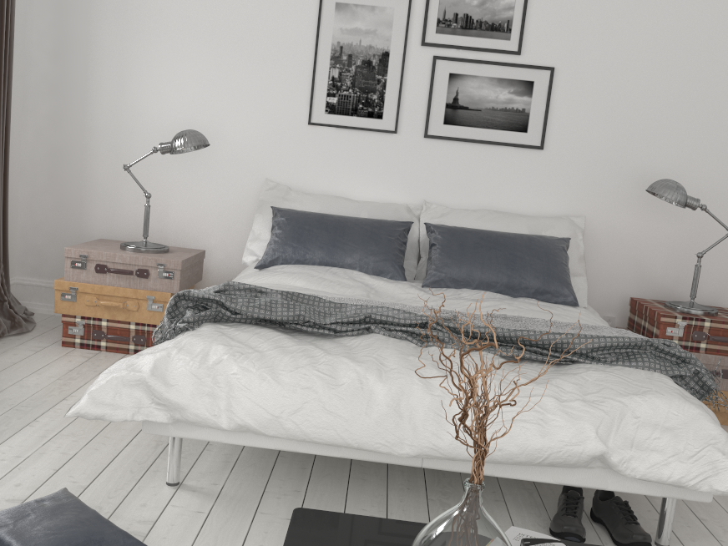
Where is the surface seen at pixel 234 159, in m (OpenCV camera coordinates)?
(-0.81, -0.70, 4.56)

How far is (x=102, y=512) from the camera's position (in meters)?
2.31

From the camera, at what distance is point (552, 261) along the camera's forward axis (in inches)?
157

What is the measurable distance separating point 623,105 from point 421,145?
4.00 feet

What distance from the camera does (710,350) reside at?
12.8 feet

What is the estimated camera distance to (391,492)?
8.82 feet

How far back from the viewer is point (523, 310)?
342cm

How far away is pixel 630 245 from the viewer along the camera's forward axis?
455cm

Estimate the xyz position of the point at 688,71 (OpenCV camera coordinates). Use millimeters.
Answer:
(1910, -1189, 4399)

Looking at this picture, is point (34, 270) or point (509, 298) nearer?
point (509, 298)

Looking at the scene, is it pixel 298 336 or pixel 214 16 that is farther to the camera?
pixel 214 16

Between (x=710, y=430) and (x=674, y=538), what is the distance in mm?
486

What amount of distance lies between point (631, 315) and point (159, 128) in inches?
120

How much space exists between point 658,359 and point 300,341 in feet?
4.26

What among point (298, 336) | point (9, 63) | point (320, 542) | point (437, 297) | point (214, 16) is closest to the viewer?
point (320, 542)

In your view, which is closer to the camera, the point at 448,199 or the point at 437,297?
the point at 437,297

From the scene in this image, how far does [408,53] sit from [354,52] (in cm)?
33

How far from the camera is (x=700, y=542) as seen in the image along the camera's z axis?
258 cm

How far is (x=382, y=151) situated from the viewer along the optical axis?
4528 mm

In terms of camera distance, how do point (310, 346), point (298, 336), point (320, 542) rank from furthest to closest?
point (298, 336)
point (310, 346)
point (320, 542)

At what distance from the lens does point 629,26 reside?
172 inches

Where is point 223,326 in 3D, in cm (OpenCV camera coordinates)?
(-51, 19, 268)

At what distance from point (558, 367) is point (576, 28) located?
8.23ft
